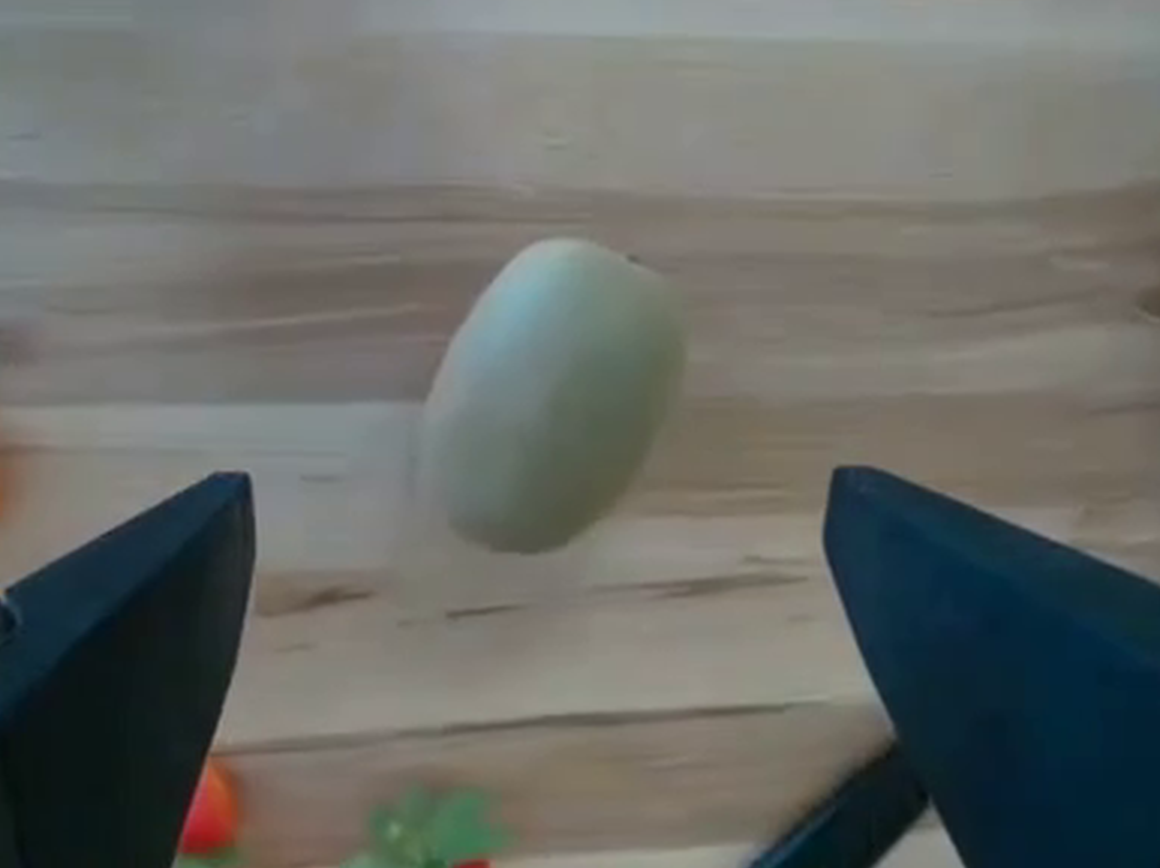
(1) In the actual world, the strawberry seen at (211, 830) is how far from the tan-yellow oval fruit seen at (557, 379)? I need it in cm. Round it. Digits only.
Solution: 15
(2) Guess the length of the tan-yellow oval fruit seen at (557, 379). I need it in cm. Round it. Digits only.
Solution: 7
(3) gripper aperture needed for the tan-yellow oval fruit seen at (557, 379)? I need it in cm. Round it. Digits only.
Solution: 5
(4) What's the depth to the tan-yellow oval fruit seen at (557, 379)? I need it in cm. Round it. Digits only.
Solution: 20
